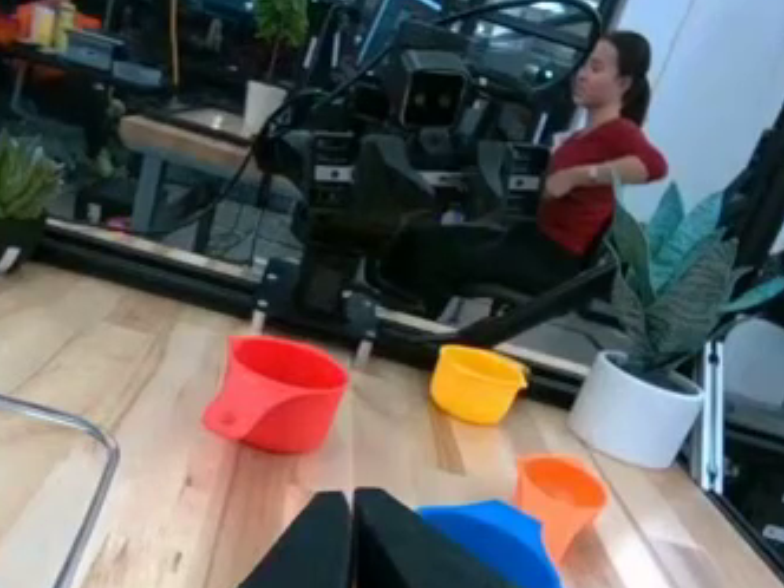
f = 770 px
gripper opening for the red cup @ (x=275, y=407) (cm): 8
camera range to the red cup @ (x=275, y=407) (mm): 501
